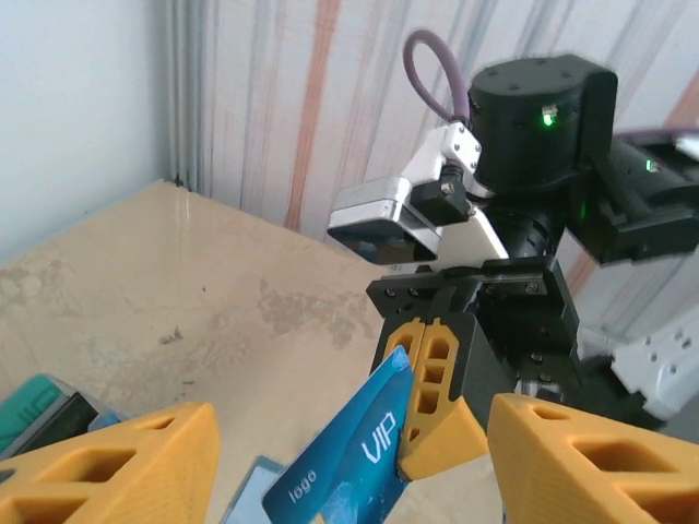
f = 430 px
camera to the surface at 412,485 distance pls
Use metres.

Looks like 0.454 m.

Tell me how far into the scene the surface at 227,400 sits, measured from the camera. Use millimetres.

The camera is 489 mm from the surface at 227,400.

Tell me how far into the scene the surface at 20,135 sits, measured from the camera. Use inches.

23.7 in or so.

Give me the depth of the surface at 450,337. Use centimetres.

Roughly 19.1 cm.

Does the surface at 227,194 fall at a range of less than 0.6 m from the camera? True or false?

false

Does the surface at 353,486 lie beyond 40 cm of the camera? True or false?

false

